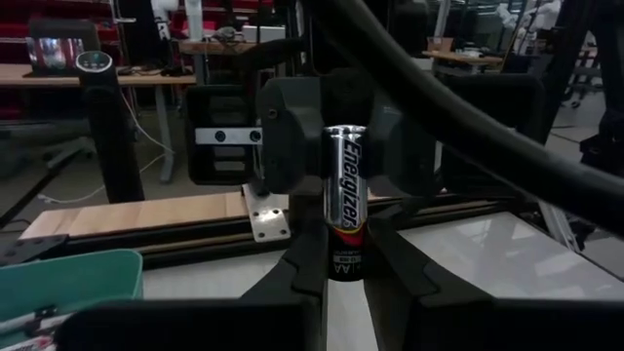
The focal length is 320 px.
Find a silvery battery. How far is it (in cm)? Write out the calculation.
Pixel: (345, 190)
Endpoints: (345, 125), (345, 281)
Apparent size = 281 − 125 = 156 px
True size ≈ 4.8 cm
Distance = focal length × true size / apparent size = 320 × 4.8 / 156 = 9.8 cm
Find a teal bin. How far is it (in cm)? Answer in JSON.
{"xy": [72, 282], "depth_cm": 31.8}
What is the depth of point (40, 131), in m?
2.604
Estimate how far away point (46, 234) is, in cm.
42.7
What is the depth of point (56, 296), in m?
0.316
